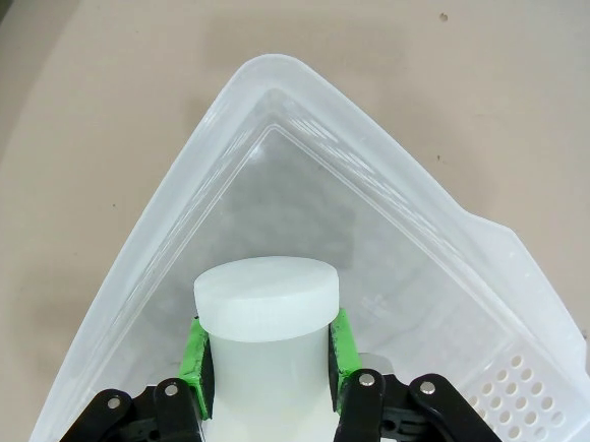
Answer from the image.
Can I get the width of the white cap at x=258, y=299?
Looks like 4.7 centimetres.
